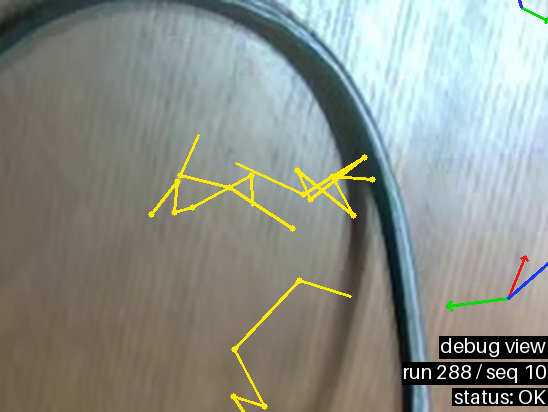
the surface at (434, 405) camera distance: 21.4 cm.
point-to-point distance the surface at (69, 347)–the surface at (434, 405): 9.8 cm.
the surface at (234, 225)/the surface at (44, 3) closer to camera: The surface at (44, 3).
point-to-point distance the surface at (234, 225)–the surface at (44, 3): 6.3 cm.
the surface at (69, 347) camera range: 16.2 cm.
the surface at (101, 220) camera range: 16.1 cm.
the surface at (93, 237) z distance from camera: 16.1 cm.
